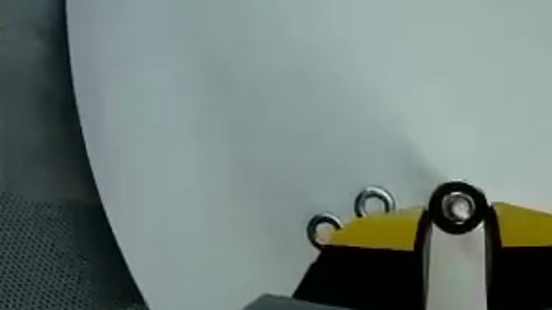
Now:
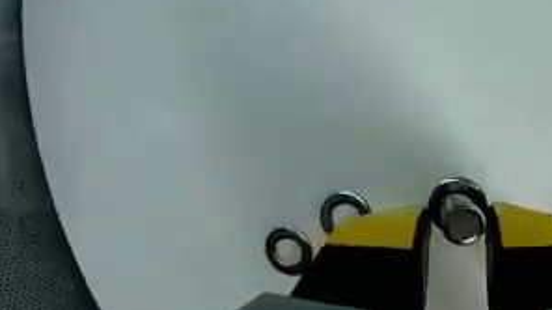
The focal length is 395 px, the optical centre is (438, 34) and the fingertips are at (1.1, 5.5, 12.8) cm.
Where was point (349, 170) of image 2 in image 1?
[373, 175]
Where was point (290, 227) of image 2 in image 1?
[327, 214]
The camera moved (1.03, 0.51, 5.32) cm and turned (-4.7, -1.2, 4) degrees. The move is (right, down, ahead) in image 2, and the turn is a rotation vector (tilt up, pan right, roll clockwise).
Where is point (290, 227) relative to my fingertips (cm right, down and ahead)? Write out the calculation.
In image 1: (327, 214)
Lens distortion: too large to triangulate
Estimated depth ~ 13.1 cm
Right of the camera ~ -5.7 cm
Down from the camera ~ 7.4 cm
From the fingertips = (right, down, depth) - fingertips = (-5.7, 7.4, 13.1) - (1.1, 5.5, 12.8) = (-6.8, 1.9, 0.3) cm
Would the fingertips close on that exact spot? no
